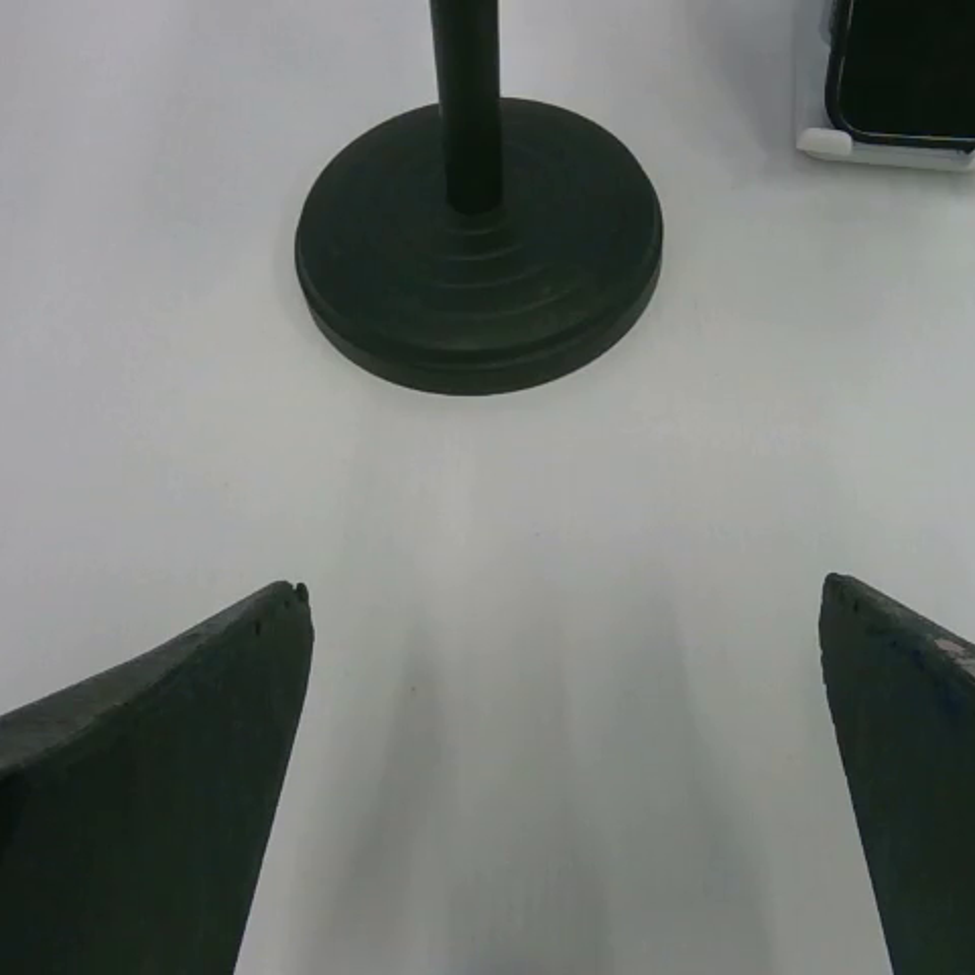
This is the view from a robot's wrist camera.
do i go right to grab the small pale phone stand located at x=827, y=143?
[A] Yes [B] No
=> A
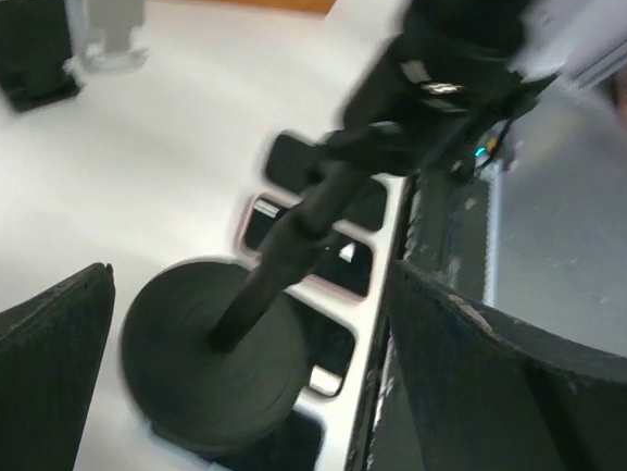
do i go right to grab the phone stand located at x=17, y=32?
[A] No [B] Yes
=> A
